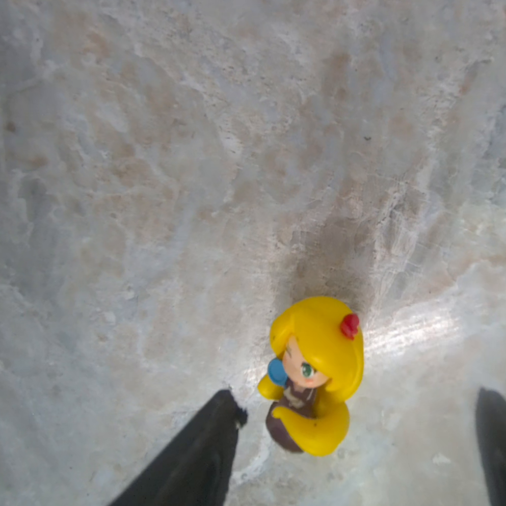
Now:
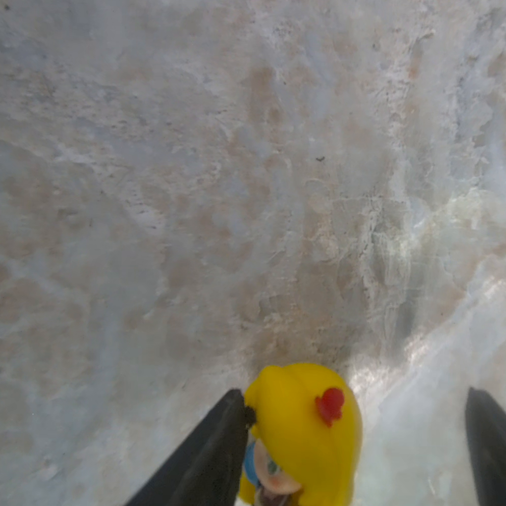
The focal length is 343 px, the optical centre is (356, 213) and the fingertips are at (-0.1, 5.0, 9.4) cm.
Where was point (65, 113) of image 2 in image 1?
[194, 50]
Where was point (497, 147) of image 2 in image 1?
out of view
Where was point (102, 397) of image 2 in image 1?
[172, 258]
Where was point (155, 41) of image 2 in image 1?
[268, 11]
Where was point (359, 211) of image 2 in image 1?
[386, 189]
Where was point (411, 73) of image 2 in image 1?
[462, 89]
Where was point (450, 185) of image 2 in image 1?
[467, 192]
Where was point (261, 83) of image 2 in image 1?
[338, 65]
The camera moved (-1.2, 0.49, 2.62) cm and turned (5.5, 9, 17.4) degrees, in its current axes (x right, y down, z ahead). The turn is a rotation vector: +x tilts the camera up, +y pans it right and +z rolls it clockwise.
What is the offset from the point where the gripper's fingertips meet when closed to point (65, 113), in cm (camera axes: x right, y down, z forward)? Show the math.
In image 1: (194, 50)
Lens distortion: small, but non-square pixels can throw off triangulation
Depth ≈ 10.2 cm
Right of the camera ≈ -8.6 cm
Down from the camera ≈ -2.8 cm
Offset = (right, down, depth) - fingertips = (-8.6, -2.8, 10.2) - (-0.1, 5.0, 9.4) = (-8.5, -7.8, 0.8) cm
Between the fingers? no
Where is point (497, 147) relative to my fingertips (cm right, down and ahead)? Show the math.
In image 1: out of view, so can't triangulate
Depth ≈ 12.0 cm
Right of the camera = (x - centre x) * depth / focal length = (497 - 356) * 12.0 / 343 = 4.9 cm
Down from the camera = (y - centre y) * depth / focal length = (147 - 213) * 12.0 / 343 = -2.3 cm
Offset = (right, down, depth) - fingertips = (4.9, -2.3, 12.0) - (-0.1, 5.0, 9.4) = (5.0, -7.3, 2.6) cm
Between the fingers? no
